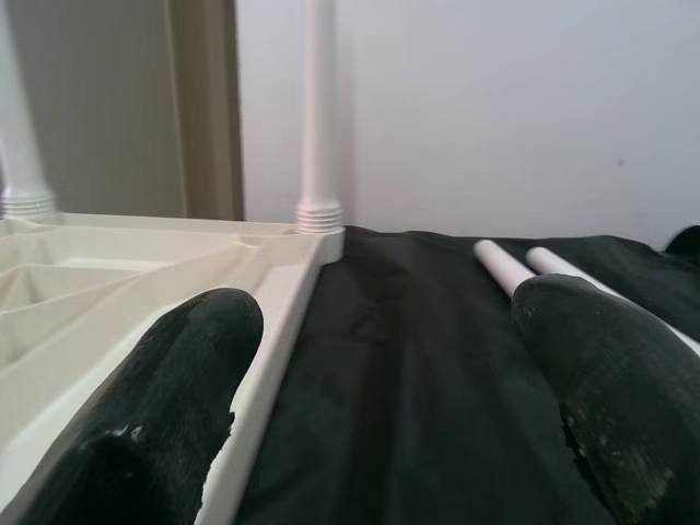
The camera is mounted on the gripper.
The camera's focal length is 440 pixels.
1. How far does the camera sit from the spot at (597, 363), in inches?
2.8
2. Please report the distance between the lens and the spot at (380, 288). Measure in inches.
17.7
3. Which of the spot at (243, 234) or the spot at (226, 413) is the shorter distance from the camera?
spot at (226, 413)
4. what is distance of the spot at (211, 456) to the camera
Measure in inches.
3.0
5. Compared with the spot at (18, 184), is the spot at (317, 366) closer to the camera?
Yep.
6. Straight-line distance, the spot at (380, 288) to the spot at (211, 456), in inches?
14.9
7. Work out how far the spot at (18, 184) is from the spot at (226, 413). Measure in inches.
20.7
